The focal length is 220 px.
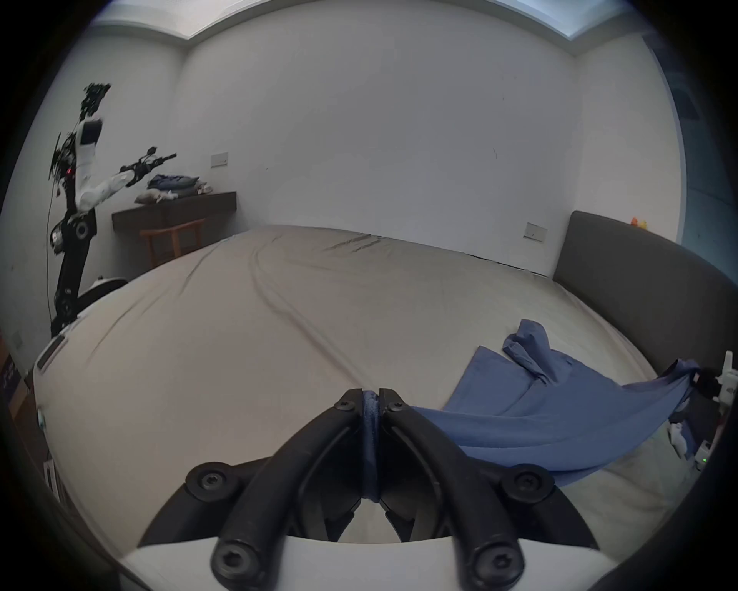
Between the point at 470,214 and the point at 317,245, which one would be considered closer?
the point at 317,245

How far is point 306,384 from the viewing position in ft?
0.991

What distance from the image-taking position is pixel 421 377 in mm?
343

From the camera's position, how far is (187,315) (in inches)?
15.09

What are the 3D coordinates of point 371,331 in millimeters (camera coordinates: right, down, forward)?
(4, 71, 443)

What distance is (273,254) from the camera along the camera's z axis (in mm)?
785

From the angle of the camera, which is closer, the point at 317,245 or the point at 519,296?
the point at 519,296

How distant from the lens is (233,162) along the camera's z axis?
112.0cm

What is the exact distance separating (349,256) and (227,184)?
3.778 feet

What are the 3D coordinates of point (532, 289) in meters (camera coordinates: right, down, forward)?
(0.775, -0.035, 0.851)

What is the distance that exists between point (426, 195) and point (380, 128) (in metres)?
0.466

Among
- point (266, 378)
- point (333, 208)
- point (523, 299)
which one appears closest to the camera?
point (266, 378)

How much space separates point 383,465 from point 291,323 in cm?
38.4

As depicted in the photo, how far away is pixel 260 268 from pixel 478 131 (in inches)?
51.15

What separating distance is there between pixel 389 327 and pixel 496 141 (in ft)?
4.095

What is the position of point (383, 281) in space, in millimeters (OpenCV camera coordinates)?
(44, -47, 680)

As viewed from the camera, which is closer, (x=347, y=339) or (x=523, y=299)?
(x=347, y=339)

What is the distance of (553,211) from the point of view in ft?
3.279

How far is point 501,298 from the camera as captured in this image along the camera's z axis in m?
0.688

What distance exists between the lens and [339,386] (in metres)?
0.307

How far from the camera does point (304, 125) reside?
99.5 cm

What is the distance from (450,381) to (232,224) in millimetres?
1635

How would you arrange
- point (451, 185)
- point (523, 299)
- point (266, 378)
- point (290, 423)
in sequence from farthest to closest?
point (451, 185) → point (523, 299) → point (266, 378) → point (290, 423)
